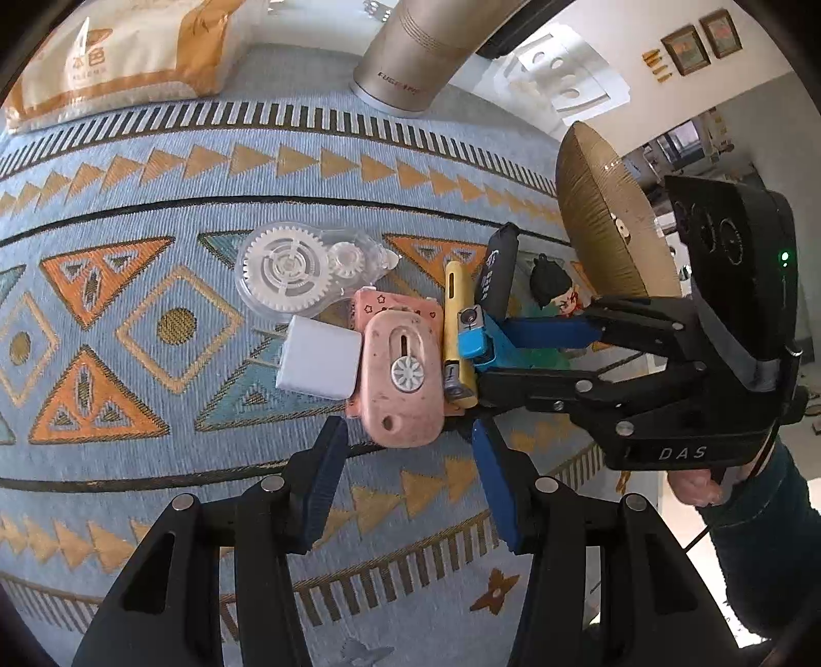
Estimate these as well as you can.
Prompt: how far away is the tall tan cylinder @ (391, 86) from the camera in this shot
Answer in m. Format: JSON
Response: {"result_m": 0.172}

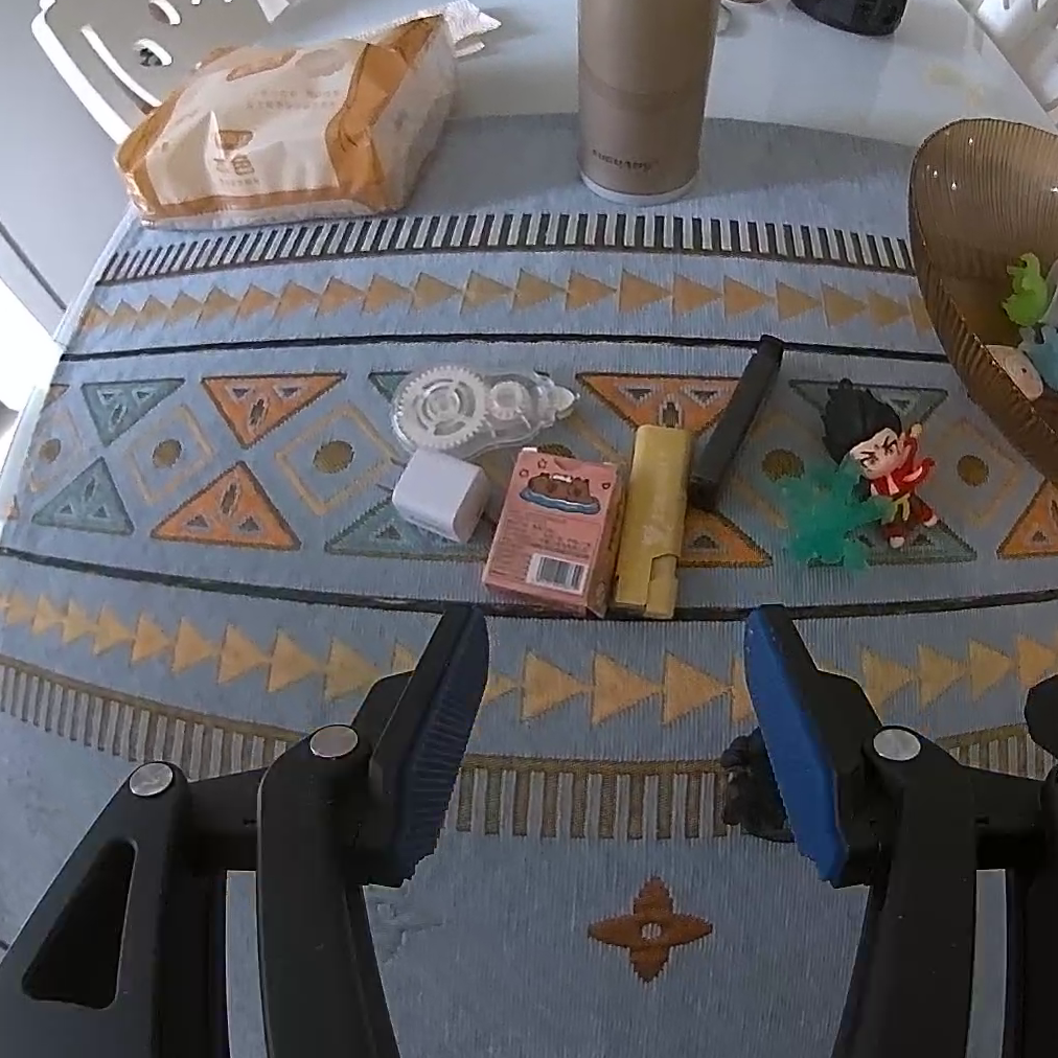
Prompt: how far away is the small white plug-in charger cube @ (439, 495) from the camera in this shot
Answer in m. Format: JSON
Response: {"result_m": 0.235}

